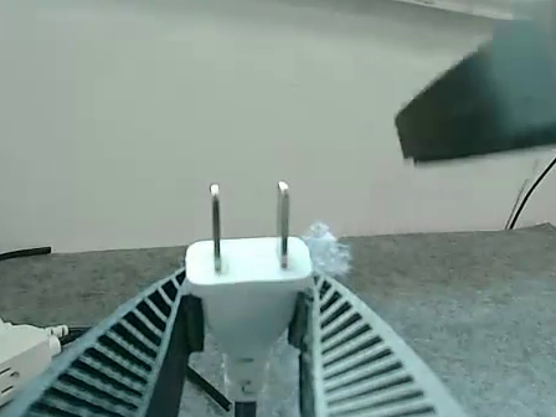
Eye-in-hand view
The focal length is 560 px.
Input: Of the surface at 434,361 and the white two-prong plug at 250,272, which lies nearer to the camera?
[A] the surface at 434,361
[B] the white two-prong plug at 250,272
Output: B
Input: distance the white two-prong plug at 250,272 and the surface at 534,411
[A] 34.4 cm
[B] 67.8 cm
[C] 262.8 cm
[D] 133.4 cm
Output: A
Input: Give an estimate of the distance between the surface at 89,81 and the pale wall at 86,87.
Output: 0.6 cm.
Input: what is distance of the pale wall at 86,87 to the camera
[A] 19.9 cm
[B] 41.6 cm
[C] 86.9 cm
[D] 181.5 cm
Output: B
